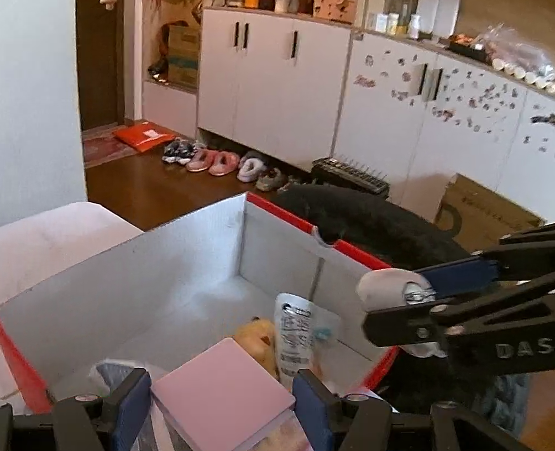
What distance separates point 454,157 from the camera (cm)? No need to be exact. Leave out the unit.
165
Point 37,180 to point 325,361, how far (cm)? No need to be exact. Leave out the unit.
113
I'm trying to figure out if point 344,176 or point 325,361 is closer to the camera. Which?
point 325,361
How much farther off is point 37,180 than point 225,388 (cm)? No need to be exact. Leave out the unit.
100
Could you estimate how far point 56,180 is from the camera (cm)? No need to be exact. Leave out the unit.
119
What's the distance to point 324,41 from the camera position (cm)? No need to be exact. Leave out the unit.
186
